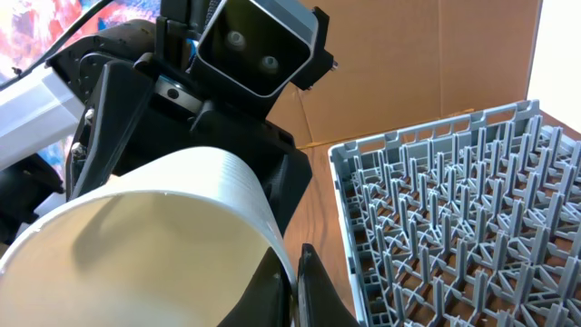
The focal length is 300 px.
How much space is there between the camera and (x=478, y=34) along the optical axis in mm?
729

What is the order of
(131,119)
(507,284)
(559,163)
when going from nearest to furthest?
(131,119), (507,284), (559,163)

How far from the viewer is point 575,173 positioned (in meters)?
0.472

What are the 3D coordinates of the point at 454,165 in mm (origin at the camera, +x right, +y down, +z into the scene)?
(371, 8, 653)

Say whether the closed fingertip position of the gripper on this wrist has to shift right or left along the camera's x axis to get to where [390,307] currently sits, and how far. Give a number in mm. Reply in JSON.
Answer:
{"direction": "right", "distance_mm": 158}

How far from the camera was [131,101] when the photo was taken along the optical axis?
12.5 centimetres

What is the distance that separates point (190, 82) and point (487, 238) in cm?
53.6

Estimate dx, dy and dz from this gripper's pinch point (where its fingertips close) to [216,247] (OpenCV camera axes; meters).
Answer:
(-0.031, 0.003, 0.035)

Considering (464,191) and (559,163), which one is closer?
(464,191)

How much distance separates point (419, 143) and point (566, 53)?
367 millimetres

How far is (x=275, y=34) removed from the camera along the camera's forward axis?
0.418ft

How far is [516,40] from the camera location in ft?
2.398

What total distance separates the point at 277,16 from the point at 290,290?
0.343 ft

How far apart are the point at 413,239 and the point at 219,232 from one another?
47.8cm

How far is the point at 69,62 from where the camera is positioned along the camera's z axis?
0.686 feet

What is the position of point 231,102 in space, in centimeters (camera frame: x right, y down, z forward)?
(-3.1, -3.4, 16.6)

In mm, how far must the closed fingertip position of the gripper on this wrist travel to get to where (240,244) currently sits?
40

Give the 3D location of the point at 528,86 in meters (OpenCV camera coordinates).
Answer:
(0.651, -0.204, 0.788)

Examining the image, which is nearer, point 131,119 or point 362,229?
point 131,119

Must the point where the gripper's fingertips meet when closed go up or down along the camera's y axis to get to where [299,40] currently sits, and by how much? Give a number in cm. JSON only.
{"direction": "up", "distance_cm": 8.7}

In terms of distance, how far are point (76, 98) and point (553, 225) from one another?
2.099ft

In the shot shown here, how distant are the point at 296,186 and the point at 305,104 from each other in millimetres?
722

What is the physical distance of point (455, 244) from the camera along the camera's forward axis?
0.501 metres

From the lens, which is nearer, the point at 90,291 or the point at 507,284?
the point at 90,291

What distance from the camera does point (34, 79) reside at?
0.722 ft

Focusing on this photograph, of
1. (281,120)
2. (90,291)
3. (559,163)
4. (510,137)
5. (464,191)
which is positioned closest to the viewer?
(90,291)

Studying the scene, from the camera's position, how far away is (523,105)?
64.0cm
